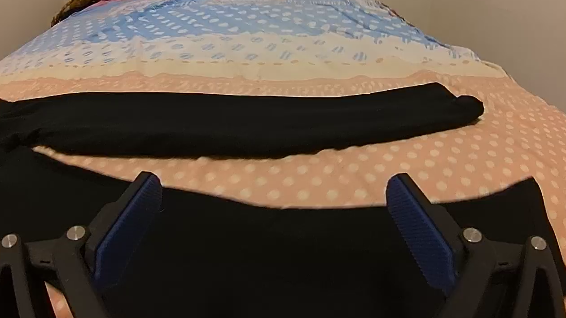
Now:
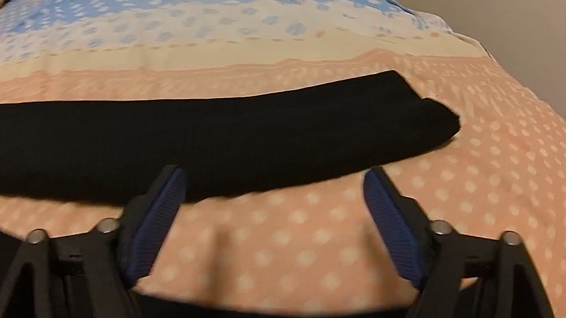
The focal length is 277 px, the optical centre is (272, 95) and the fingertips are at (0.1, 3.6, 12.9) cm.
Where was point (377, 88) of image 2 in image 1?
[425, 92]
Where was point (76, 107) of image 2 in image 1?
[187, 98]
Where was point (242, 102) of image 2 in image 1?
[330, 100]
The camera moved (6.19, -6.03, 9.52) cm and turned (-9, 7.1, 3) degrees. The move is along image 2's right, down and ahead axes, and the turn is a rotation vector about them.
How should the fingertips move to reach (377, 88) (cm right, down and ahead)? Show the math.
Same point in image 1: (425, 92)
Lens distortion: large, but it mostly cancels out here
Corrected for the turn = (425, 92) rotated by (9, -7.1, -3) degrees = (383, 43)
Parallax in y = 43 - 88 = -45 px
Pixels from centre = 43 - 95 = -52 px
Depth = (focal length * move down - pixels from centre * move ahead) / parallax = (277 * (-6.03) - (-52) * 9.52) / (-45) = (-1670.31 - (-495.04)) / (-45) = -1175.27 / (-45) = 26.1 cm
Right of the camera ≈ 10.5 cm
Down from the camera ≈ -0.7 cm
Offset = (right, down, depth) - fingertips = (10.5, -0.7, 26.1) - (0.1, 3.6, 12.9) = (10.4, -4.3, 13.2) cm
Between the fingers? no
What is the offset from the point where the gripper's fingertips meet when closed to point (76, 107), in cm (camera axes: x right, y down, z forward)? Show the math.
Same point in image 1: (187, 98)
Lens distortion: too large to triangulate
Depth by eye ≈ 26.0 cm
Right of the camera ≈ -22.5 cm
Down from the camera ≈ 1.5 cm
Offset = (right, down, depth) - fingertips = (-22.5, 1.5, 26.0) - (0.1, 3.6, 12.9) = (-22.6, -2.1, 13.1) cm
Between the fingers? no
